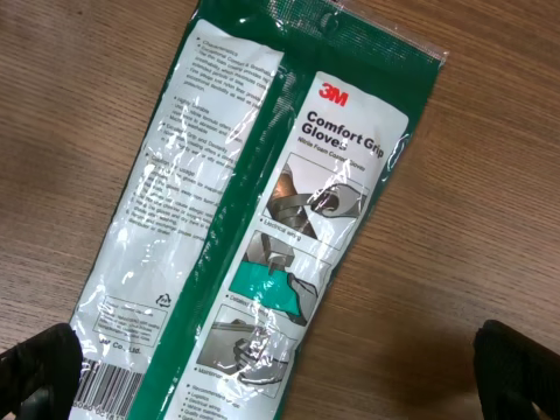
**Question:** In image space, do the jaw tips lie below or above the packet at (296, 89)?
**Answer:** In the frame, the jaw tips are below the packet at (296, 89).

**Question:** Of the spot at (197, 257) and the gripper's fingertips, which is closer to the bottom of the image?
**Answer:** The gripper's fingertips are nearer the bottom of the image than the spot at (197, 257).

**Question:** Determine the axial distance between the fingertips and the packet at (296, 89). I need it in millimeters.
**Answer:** 144 mm along the approach axis.

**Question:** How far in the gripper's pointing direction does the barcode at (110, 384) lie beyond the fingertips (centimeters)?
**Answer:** Approximately 7.7 cm.

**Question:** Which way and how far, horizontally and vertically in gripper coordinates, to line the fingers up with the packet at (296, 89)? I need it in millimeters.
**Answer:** Shift 10 mm right and 41 mm up.

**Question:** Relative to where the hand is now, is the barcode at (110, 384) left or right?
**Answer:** Pretty sure it's left.

